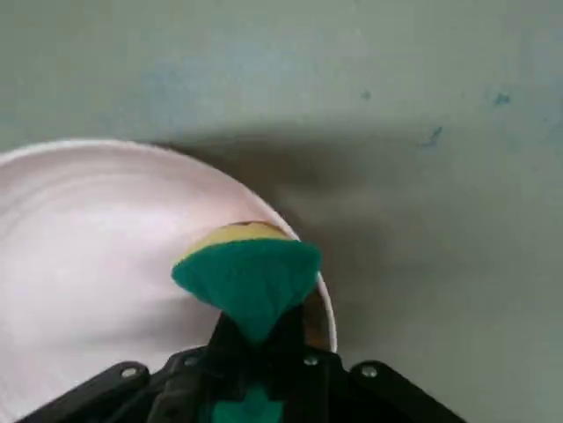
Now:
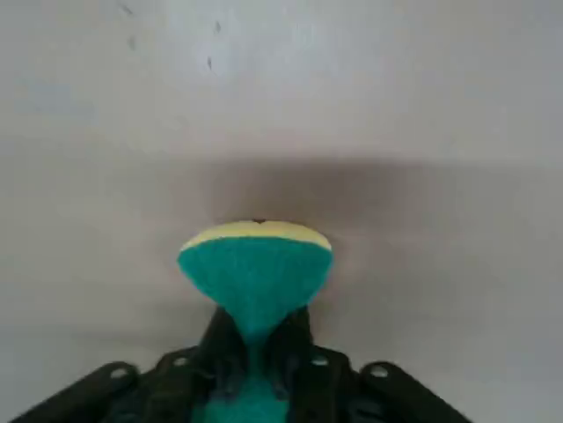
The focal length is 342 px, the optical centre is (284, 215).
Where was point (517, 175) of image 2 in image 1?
out of view
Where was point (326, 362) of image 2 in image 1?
on the gripper
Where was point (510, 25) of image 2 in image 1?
out of view
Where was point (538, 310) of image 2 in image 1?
out of view
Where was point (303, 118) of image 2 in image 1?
out of view
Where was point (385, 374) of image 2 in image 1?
on the gripper
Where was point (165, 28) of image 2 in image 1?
out of view
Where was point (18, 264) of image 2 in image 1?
out of view
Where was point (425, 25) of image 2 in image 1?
out of view
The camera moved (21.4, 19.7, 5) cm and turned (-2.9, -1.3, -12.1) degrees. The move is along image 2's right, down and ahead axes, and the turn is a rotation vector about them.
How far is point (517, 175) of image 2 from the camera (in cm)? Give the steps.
Same point in image 1: out of view, so can't triangulate
Estimated depth ~ 14.8 cm
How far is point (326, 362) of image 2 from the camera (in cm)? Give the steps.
Same point in image 1: it moves with the camera, so can't triangulate
Estimated depth ~ 10.1 cm
